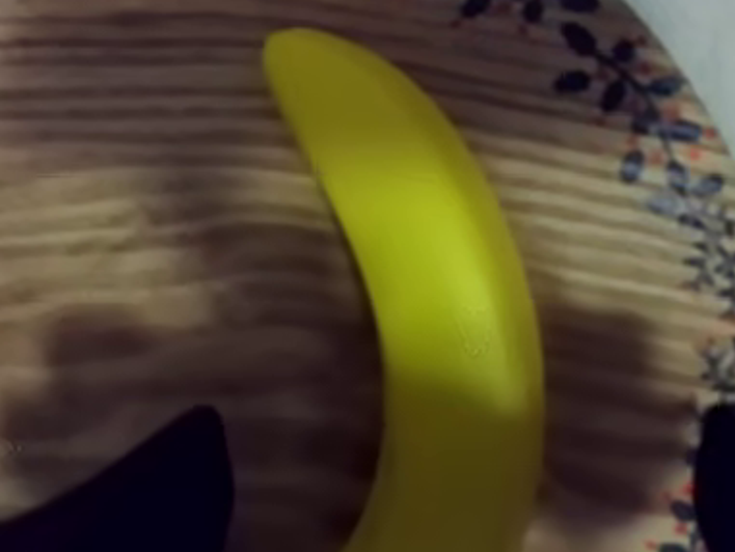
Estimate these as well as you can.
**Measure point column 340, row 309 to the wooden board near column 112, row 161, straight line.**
About 0.061 meters, straight-line.

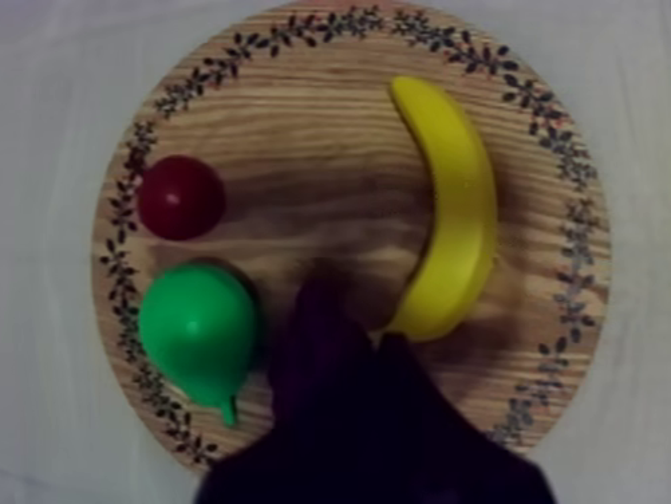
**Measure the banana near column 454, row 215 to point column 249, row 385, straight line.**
About 0.147 meters, straight-line.

